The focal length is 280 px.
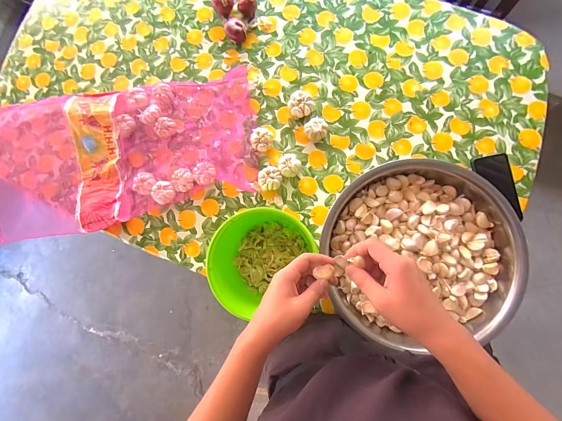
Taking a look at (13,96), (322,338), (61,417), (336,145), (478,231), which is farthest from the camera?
(61,417)

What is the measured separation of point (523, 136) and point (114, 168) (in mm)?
1006

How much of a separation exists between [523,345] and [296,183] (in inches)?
53.43

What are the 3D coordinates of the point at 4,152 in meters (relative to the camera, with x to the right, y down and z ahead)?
(-0.774, -0.164, 0.773)

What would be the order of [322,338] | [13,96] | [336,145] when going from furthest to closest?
[13,96] > [336,145] > [322,338]

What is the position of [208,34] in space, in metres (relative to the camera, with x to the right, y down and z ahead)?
(-0.200, -0.490, 0.766)

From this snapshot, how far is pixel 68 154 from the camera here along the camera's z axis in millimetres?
760

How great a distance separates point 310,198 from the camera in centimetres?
68.5

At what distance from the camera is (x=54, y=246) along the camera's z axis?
4.932 feet

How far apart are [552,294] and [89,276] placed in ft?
7.272

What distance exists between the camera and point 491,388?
0.941 feet

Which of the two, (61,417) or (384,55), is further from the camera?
(61,417)

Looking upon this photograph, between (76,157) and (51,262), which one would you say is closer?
(76,157)

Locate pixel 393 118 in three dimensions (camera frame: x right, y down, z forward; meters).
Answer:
(0.278, -0.227, 0.682)

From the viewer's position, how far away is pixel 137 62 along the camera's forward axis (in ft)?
2.555

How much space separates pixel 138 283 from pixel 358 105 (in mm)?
1393

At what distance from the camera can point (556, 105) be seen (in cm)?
131.1

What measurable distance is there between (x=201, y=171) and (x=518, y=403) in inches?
26.35

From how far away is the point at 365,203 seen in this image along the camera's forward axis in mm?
574

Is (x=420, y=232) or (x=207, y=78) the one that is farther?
(x=207, y=78)

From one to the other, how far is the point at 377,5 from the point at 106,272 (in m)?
1.647

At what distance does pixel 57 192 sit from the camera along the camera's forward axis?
754mm

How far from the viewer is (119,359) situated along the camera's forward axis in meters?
1.364
